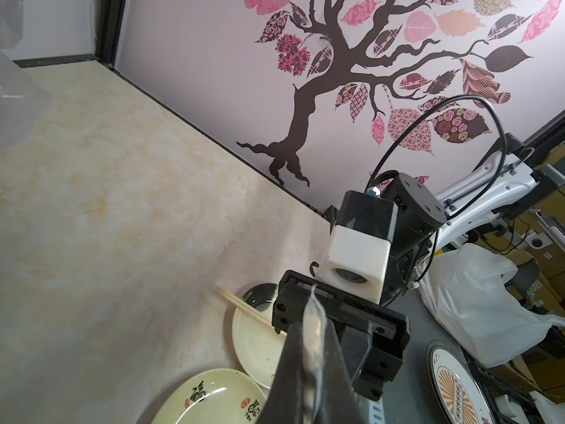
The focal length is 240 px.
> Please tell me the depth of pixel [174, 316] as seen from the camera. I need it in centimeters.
34.9 cm
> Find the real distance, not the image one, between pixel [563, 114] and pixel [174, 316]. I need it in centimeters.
91.5 cm
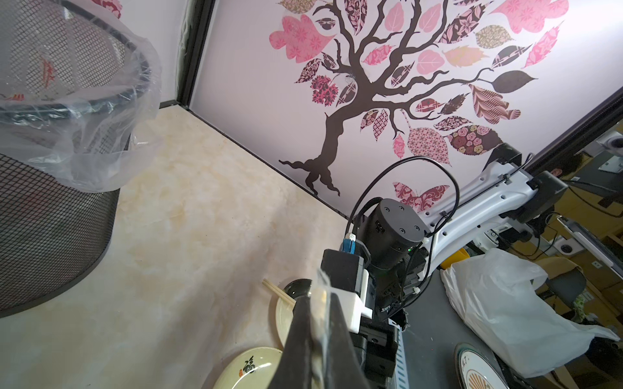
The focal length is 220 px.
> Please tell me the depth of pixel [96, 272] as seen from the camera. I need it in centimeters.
31.0 cm
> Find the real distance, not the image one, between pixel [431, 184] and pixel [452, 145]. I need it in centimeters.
13.1 cm
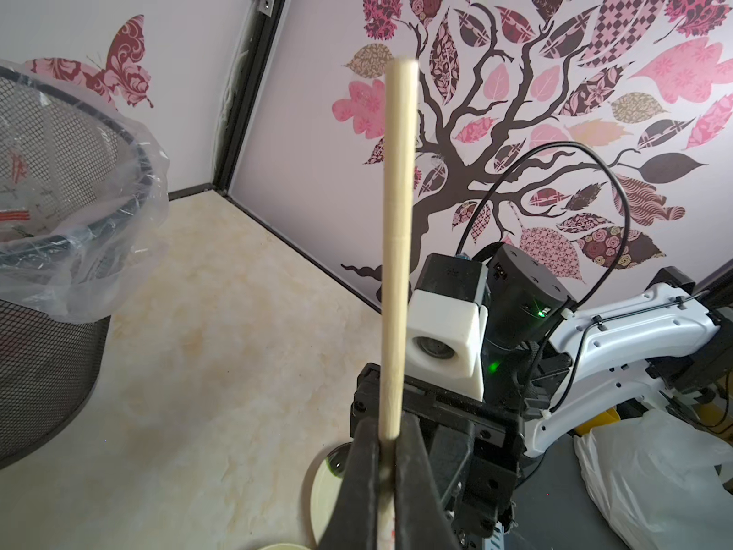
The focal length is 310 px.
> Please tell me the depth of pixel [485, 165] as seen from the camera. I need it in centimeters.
62.3 cm
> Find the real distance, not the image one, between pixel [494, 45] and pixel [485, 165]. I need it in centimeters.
19.8 cm
